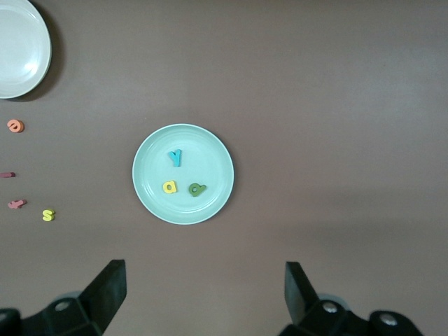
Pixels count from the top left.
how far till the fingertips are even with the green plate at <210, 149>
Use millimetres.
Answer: About 380 millimetres along the axis.
